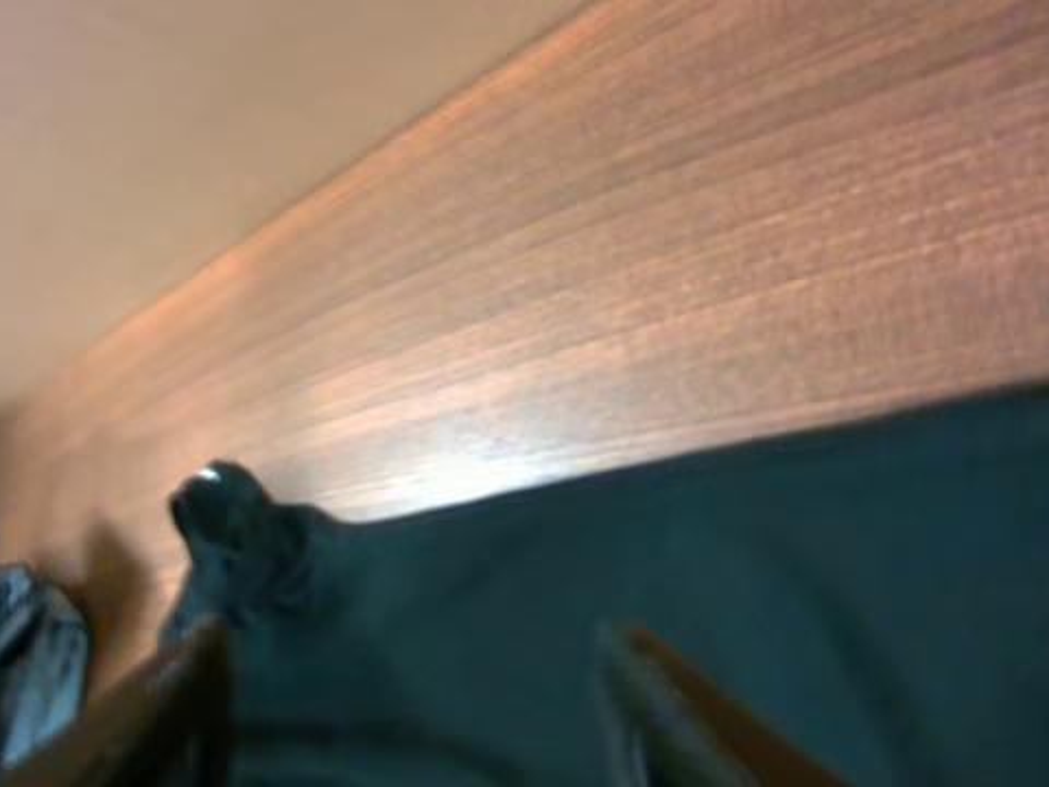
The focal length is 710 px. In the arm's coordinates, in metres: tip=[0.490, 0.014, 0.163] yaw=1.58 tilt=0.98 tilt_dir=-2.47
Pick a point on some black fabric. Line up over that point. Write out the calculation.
Black fabric: at (881, 567)
Going straight down, the gripper lands at: (813, 625)
Error right in the picture ~ 0.021 m
Error up in the picture ~ 0.017 m
Picture right, in the arm's axes = (cos(yaw), sin(yaw)) = (cos(1.58), sin(1.58)) = (-0.009, 1.000)
Picture up, in the arm's axes = (-sin(yaw), cos(yaw)) = (-1.000, -0.009)
Move = error right * picture right + error up * picture up = 0.021 * (-0.009, 1.000) + 0.017 * (-1.000, -0.009) = (-0.017, 0.021) m
Target = tip + move = (0.490, 0.014) + (-0.017, 0.021) = (0.473, 0.035) m
Distance to move = sqrt((-0.017)**2 + 0.021**2) = 0.027 m
Lined up before the move (within 0.02 m)? 0.027 >= 0.02, so no
